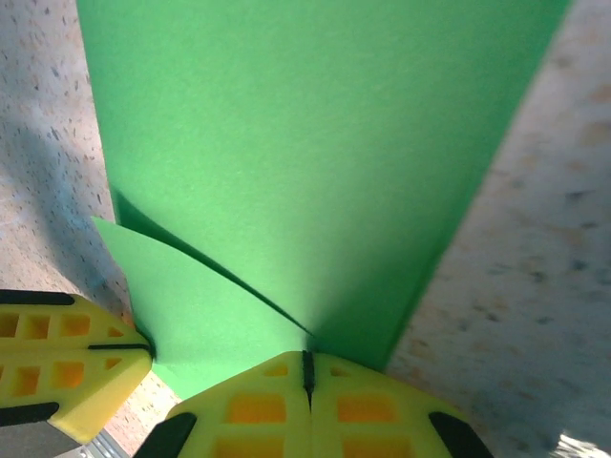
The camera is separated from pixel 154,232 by 4.6 inches.
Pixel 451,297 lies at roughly 2.5 inches from the camera.
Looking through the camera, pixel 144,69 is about 3.5 inches away.
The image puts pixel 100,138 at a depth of 4.6 inches.
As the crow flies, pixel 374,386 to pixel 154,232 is 3.3 inches.
